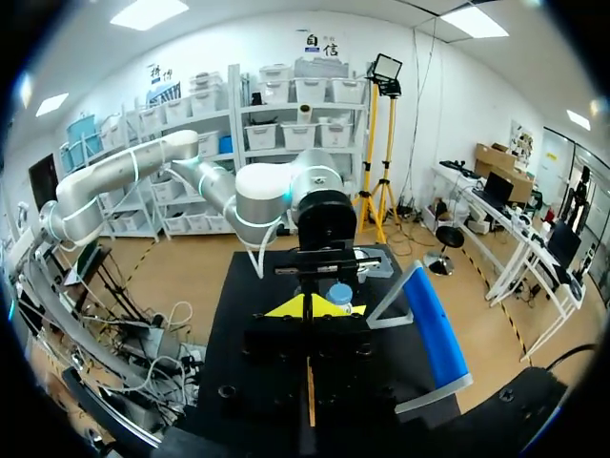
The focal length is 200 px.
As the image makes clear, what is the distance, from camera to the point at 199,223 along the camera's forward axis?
202.7cm

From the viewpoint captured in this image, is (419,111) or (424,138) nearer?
(419,111)

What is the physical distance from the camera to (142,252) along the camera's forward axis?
6.343ft

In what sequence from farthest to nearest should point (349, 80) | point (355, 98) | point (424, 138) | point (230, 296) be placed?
point (424, 138) > point (355, 98) > point (349, 80) > point (230, 296)

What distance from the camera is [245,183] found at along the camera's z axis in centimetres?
34.6

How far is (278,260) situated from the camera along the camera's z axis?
0.81m

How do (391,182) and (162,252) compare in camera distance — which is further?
(391,182)

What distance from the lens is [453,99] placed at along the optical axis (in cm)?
184.1

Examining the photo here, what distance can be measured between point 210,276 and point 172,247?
831 millimetres

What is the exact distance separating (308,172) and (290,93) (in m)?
1.78

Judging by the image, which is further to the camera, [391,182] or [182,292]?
[391,182]

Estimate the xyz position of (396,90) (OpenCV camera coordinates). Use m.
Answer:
(0.809, -1.236, 1.424)

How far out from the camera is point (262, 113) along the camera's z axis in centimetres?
186.6

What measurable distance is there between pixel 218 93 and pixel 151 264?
199.4 centimetres

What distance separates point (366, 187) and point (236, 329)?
1672mm

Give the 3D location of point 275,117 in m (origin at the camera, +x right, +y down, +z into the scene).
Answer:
(-0.328, -1.047, 1.766)

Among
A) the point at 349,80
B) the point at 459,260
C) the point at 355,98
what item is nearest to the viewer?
the point at 349,80

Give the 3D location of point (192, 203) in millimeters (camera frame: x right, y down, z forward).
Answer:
(-1444, -254, 2174)

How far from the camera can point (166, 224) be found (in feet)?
6.66

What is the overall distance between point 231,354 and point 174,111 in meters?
2.07

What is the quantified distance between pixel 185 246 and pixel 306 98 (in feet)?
6.74

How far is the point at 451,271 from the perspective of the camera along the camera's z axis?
164.6 cm

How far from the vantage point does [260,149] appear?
68.17 inches
